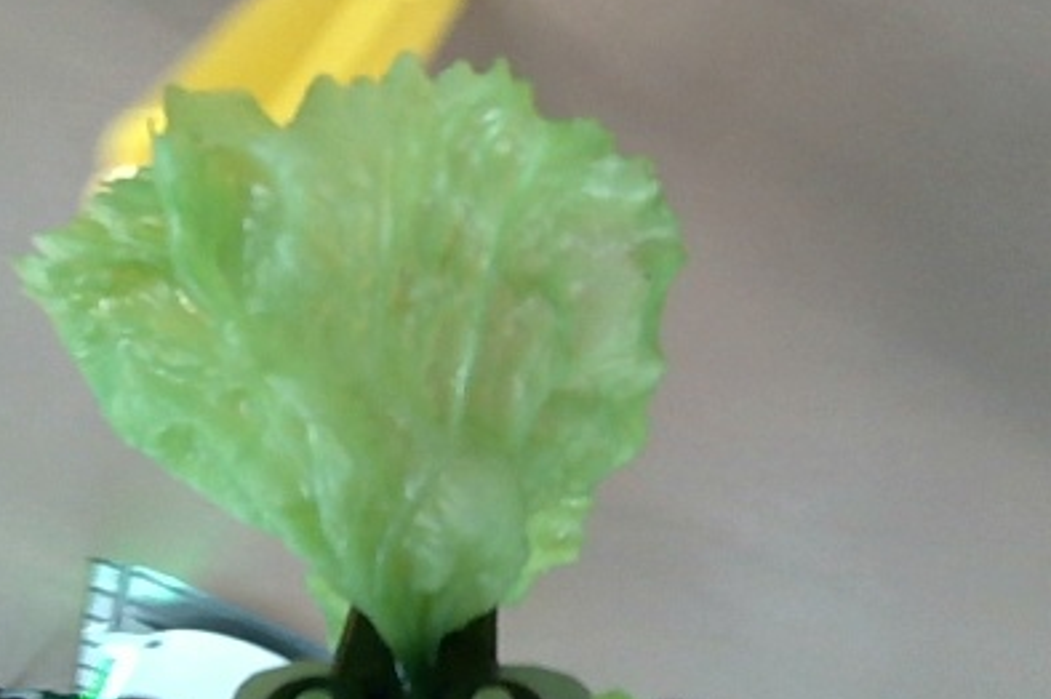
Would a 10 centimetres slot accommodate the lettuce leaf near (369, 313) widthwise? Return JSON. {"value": true}
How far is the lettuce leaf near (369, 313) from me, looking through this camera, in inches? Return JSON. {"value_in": 5.3}
